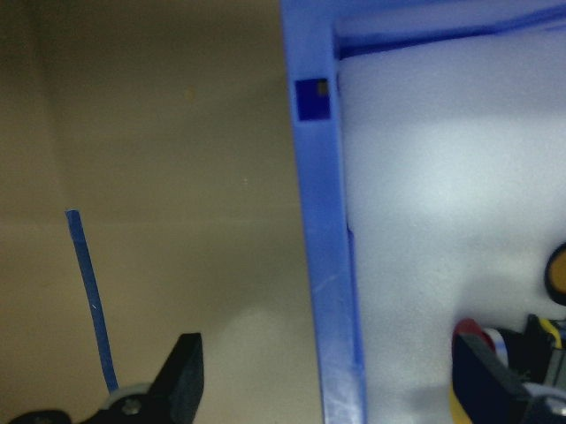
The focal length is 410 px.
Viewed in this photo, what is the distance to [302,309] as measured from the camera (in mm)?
276

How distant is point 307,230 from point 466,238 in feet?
0.468

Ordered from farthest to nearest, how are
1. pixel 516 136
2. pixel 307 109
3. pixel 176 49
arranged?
pixel 176 49 → pixel 516 136 → pixel 307 109

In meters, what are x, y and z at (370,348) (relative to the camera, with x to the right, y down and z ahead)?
(0.052, 0.084, 0.253)

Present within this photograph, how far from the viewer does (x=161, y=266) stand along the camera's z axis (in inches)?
11.05

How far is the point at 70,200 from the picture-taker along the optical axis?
0.901 feet

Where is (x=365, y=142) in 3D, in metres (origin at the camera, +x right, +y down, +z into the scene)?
(0.043, -0.038, 0.221)

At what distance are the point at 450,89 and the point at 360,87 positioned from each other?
45 mm

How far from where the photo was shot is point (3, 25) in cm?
24.5

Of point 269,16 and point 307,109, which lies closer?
point 307,109

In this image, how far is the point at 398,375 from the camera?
25.7 cm

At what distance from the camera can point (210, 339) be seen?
0.959 ft

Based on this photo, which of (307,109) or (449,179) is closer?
(307,109)

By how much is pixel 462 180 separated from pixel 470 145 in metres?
0.019

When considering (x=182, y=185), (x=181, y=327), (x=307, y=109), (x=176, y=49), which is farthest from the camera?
(x=181, y=327)

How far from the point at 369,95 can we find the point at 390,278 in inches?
4.09

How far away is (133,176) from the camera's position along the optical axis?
0.865 ft

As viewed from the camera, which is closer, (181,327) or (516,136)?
(516,136)

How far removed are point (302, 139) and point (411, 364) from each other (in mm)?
198

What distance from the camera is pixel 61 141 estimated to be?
0.863 ft

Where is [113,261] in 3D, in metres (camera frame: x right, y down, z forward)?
(-0.120, 0.034, 0.284)

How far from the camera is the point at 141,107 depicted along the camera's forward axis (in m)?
0.250

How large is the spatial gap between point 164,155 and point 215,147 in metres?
0.034
